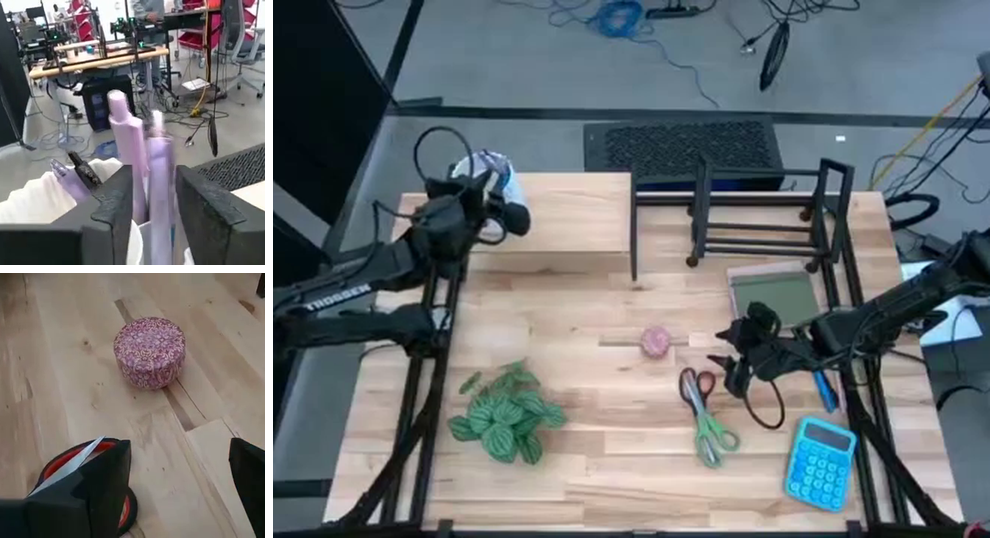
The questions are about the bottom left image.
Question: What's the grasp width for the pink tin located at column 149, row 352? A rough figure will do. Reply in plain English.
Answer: The real-world width of the pink tin located at column 149, row 352 is close to 6 centimetres.

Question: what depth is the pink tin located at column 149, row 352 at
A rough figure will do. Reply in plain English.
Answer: The z-distance from the camera to the pink tin located at column 149, row 352 is 19 centimetres.

